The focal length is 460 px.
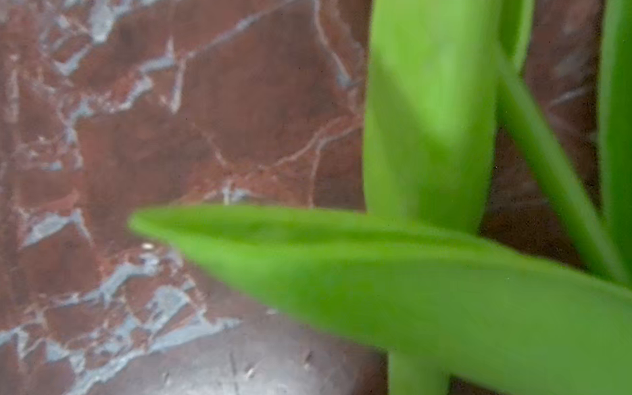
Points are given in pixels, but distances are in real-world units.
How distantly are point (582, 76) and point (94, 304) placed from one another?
109 mm

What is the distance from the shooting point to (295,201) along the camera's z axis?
92 mm

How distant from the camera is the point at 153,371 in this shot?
0.106 metres

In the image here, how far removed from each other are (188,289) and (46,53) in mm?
53

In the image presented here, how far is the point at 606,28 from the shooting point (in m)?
0.072

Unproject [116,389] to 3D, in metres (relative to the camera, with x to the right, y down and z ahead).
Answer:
(-0.044, 0.041, 0.110)

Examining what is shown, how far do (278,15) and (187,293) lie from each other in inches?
2.22

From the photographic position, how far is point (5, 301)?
114 millimetres

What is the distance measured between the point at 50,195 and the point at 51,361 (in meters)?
0.036

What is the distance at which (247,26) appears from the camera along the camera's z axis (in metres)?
0.090

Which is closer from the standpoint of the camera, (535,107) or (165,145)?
(535,107)

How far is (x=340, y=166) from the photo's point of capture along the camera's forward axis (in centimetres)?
8.9

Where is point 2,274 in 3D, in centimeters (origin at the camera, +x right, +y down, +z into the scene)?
(-6.9, 1.7, 11.3)

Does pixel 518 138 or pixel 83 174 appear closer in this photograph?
pixel 518 138

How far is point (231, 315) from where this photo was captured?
0.100m

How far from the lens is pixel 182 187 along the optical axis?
9.8 centimetres

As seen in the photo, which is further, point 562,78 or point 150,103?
point 150,103

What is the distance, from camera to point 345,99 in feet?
0.286

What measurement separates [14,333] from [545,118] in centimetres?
12.3

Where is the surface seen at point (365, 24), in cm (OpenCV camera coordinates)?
(1.0, -3.0, 8.4)

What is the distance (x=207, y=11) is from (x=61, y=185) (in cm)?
4.7
